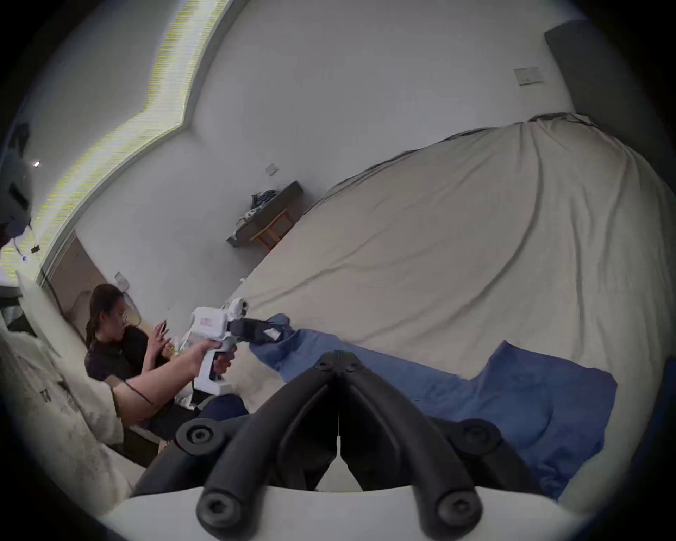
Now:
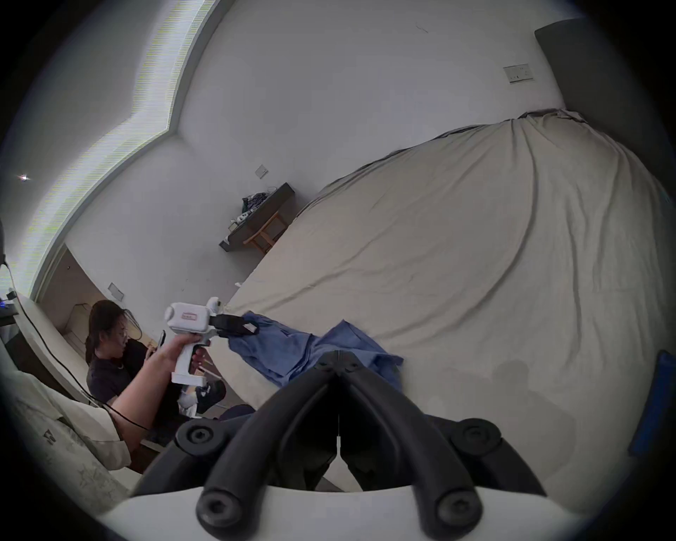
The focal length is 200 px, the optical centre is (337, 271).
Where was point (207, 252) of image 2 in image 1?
[214, 247]
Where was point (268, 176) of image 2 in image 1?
[278, 174]
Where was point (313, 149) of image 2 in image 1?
[322, 148]
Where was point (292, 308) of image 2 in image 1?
[290, 302]
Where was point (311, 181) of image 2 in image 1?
[320, 180]
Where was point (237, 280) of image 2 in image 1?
[242, 275]
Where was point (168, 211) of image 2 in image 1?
[178, 204]
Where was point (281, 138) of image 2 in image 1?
[292, 137]
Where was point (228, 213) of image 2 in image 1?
[236, 209]
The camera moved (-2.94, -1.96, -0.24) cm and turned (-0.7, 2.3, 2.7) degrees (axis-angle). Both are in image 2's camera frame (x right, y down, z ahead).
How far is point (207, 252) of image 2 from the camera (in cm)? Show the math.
Match in image 1: (214, 247)
Lens distortion: too large to triangulate
Depth by eye ~ 198.5 cm
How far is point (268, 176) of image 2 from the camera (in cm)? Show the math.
Match in image 1: (278, 174)
Lens distortion: too large to triangulate
Depth by eye ~ 175.7 cm
